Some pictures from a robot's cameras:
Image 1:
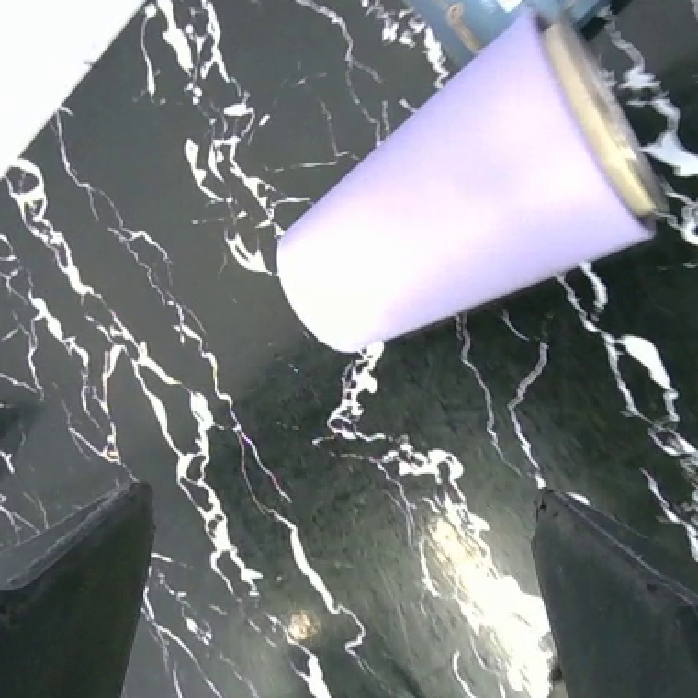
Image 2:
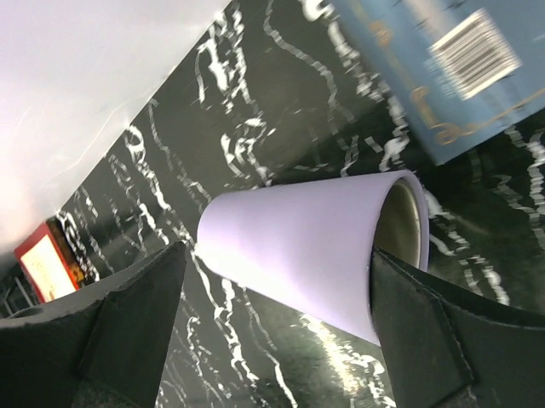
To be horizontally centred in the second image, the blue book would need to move left.
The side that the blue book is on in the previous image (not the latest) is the right.
